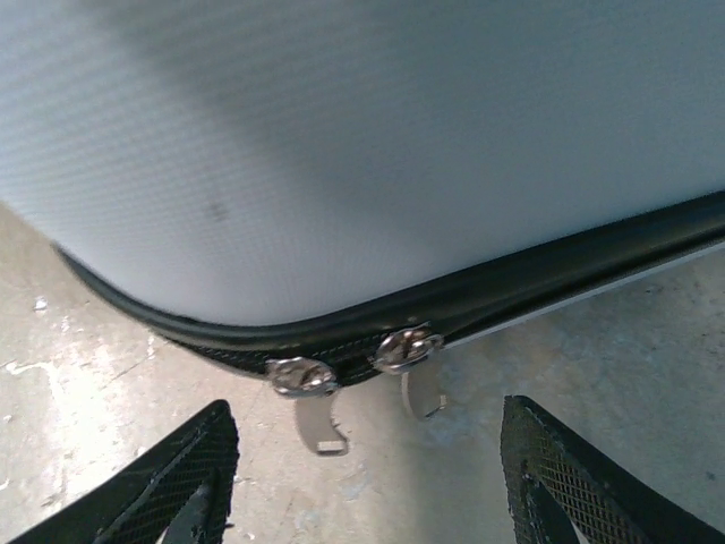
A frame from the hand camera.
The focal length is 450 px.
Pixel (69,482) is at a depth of 173 mm.
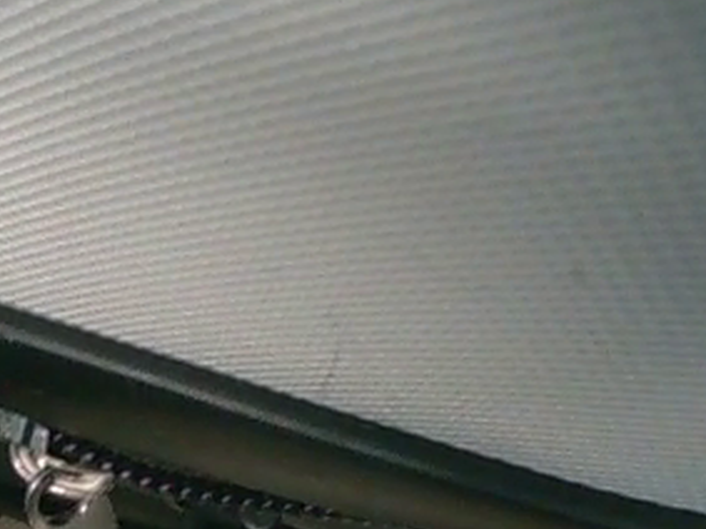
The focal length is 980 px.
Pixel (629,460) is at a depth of 85 mm.
